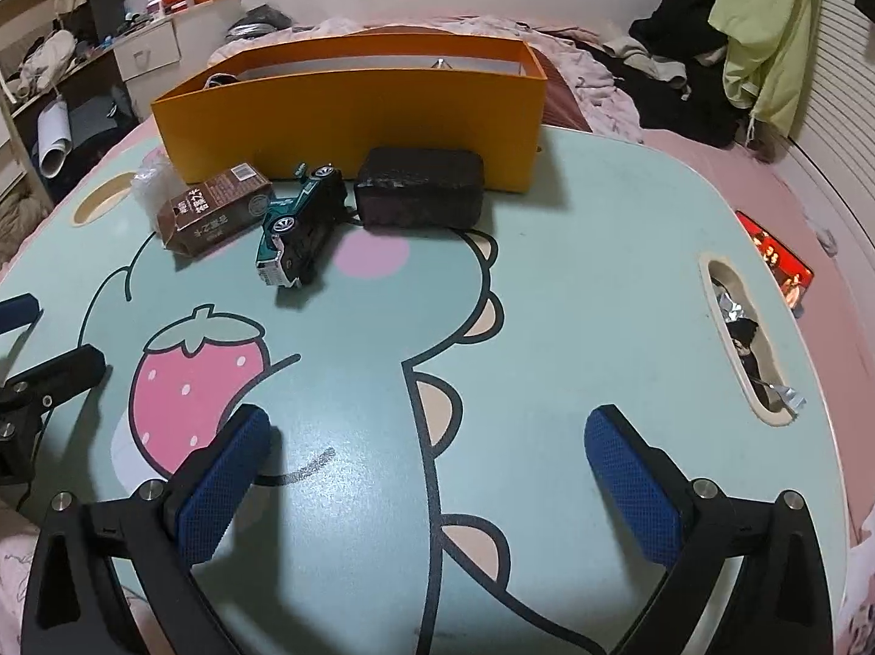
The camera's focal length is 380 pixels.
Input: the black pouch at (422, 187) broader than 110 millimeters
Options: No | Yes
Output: No
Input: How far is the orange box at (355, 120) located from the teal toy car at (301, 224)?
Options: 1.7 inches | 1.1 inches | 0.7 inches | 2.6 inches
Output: 2.6 inches
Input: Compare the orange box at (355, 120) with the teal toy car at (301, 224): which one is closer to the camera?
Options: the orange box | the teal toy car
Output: the teal toy car
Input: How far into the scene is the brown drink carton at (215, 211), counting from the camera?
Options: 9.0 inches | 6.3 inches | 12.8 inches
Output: 6.3 inches
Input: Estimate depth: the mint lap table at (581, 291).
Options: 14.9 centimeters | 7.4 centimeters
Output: 14.9 centimeters
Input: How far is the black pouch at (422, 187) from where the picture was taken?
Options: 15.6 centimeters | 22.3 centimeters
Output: 15.6 centimeters
